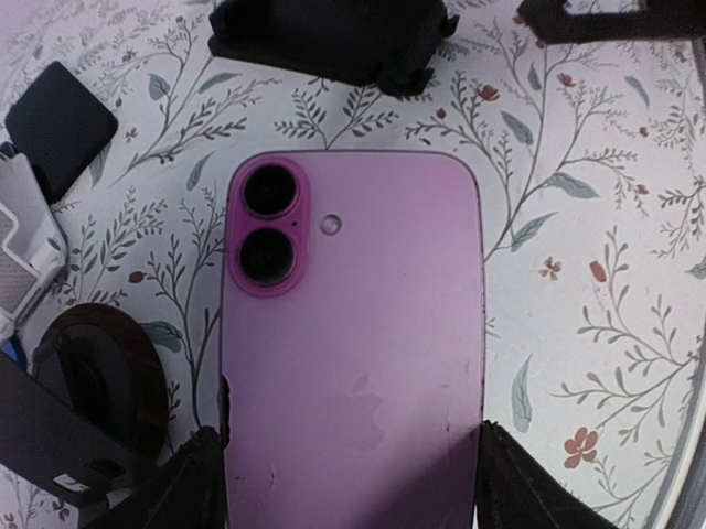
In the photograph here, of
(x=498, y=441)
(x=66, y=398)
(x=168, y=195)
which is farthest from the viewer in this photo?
(x=168, y=195)

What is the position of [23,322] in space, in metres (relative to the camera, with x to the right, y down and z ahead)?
(-0.194, 0.038, 0.164)

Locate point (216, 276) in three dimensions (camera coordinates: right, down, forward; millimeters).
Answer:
(-60, 8, 162)

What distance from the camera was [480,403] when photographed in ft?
0.291

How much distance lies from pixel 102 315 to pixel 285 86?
15.4 centimetres

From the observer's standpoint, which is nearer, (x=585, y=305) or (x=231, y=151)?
(x=585, y=305)

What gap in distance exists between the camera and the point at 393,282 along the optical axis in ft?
0.309

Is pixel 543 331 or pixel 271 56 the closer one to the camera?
pixel 543 331

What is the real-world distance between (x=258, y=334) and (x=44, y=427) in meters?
0.096

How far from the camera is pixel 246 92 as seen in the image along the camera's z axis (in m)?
0.194

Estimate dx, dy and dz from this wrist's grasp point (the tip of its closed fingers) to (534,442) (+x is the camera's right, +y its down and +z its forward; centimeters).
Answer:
(7.6, 2.4, 3.6)

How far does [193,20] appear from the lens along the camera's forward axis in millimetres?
223

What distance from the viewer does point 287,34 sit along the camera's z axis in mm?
199

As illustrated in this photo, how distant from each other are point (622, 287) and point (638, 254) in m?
0.021

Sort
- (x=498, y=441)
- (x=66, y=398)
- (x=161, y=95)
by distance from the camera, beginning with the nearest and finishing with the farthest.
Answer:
1. (x=498, y=441)
2. (x=66, y=398)
3. (x=161, y=95)

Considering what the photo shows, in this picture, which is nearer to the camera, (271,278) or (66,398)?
(271,278)

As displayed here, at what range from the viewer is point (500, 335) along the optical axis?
0.145 m

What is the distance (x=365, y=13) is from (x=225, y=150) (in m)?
0.097

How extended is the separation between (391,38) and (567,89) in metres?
0.111

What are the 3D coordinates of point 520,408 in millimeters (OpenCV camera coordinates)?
(70, 61, 135)

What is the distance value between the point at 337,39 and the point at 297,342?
0.179 metres

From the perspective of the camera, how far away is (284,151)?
0.332 feet

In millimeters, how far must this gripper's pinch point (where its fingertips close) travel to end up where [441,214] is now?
68

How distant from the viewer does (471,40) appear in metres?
0.194

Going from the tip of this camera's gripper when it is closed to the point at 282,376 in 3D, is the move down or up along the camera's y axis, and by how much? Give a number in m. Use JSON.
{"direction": "up", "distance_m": 0.022}

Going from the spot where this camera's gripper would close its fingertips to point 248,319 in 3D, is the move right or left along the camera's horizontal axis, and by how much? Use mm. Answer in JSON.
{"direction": "left", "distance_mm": 26}

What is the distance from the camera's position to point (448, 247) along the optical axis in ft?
0.314
